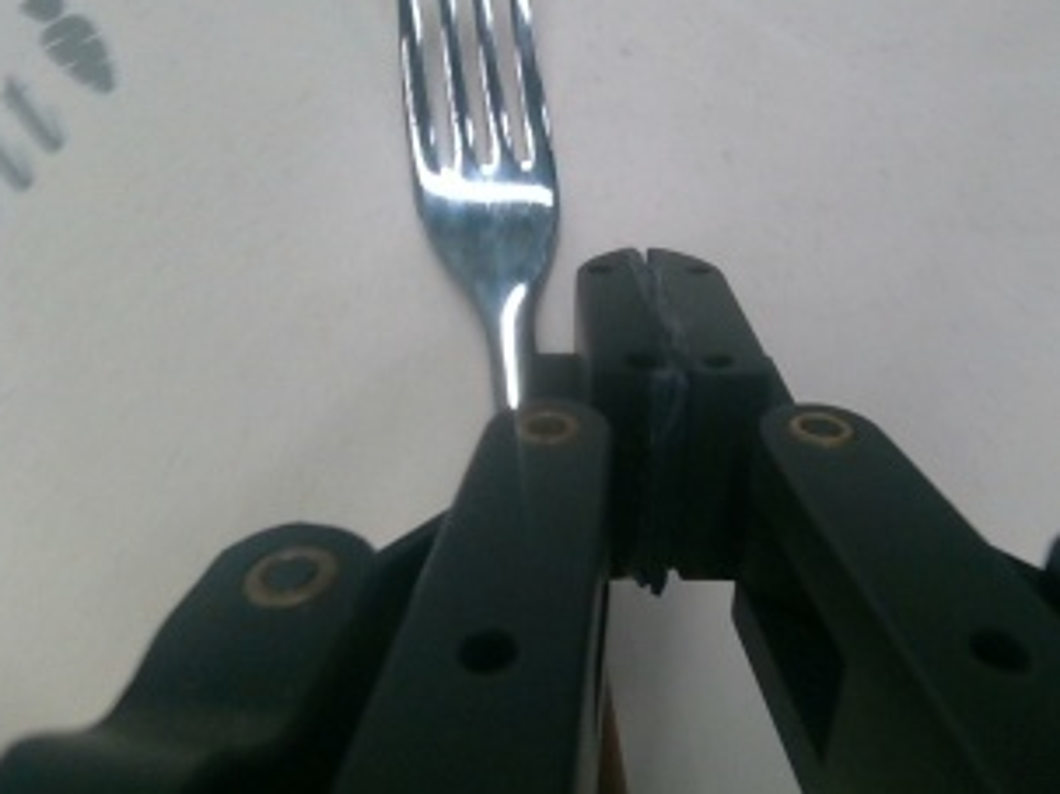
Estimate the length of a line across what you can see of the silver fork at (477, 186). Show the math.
Actual size ≈ 2.4 cm
Edges: (416, 194), (555, 176)
Apparent size = √((555 − 416)² + (194 − 176)²) = 140 px
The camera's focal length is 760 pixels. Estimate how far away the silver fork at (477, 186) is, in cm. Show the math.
Depth = focal length × actual size ÷ apparent size = 760 × 2.4 ÷ 140 = 13.0 cm
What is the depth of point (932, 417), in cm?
13.5
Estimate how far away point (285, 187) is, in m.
0.124
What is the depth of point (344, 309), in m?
0.123
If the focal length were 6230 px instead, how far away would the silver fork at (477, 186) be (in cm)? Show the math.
Depth = focal length × actual size ÷ apparent size = 6230 × 2.4 ÷ 140 = 106.8 cm
